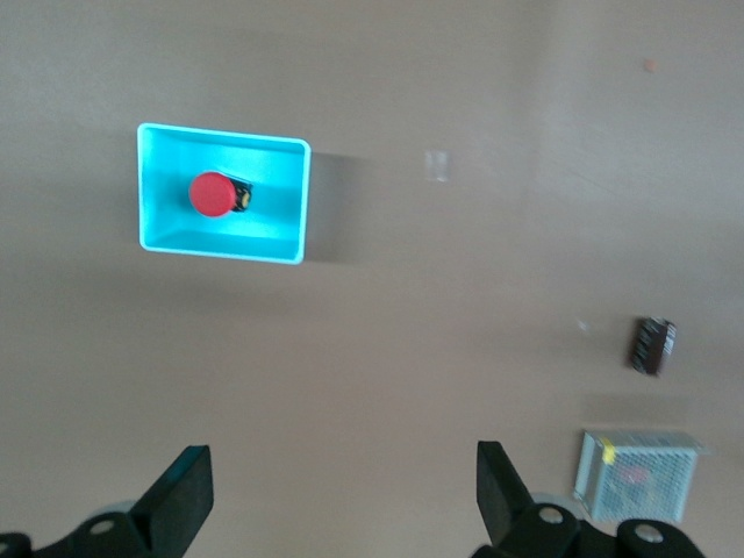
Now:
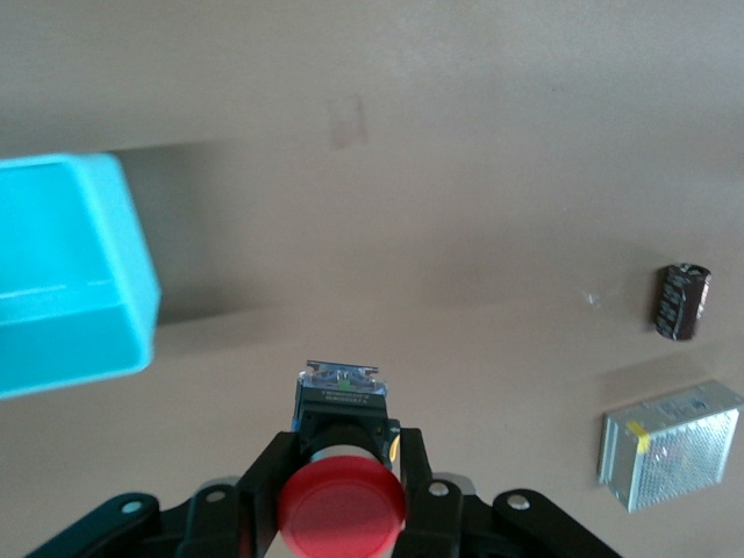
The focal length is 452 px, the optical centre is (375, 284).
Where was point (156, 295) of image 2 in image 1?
[303, 237]
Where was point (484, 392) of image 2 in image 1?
[491, 376]
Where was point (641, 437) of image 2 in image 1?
[607, 447]
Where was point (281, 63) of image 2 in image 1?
[411, 125]
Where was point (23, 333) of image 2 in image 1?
[227, 238]
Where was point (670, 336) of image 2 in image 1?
[642, 371]
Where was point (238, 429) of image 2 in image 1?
[318, 347]
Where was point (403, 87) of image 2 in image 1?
[477, 153]
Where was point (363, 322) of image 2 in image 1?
[419, 294]
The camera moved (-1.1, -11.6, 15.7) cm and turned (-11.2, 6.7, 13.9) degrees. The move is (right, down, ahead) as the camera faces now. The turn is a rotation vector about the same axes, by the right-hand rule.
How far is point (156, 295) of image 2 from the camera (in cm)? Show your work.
Same point in image 1: (303, 237)
Lens distortion: small
With the camera's turn undone = (303, 237) rotated by (11.2, -6.7, -13.9) degrees = (223, 170)
Disparity in y = 170 - 295 = -125 px
Pixels from centre = 170 - 284 = -114 px
Depth = (focal length * move down - pixels from centre * move ahead) / disparity = (452 * (-11.6) - (-114) * 15.7) / (-125) = (-5243.2 - (-1789.8)) / (-125) = -3453.4 / (-125) = 27.6 cm
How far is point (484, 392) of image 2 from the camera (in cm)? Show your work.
Same point in image 1: (491, 376)
Lens distortion: small
With the camera's turn undone = (491, 376) rotated by (11.2, -6.7, -13.9) degrees = (443, 263)
Disparity in y = 263 - 392 = -129 px
Pixels from centre = 263 - 284 = -21 px
Depth = (focal length * move down - pixels from centre * move ahead) / disparity = (452 * (-11.6) - (-21) * 15.7) / (-129) = (-5243.2 - (-329.7)) / (-129) = -4913.5 / (-129) = 38.1 cm
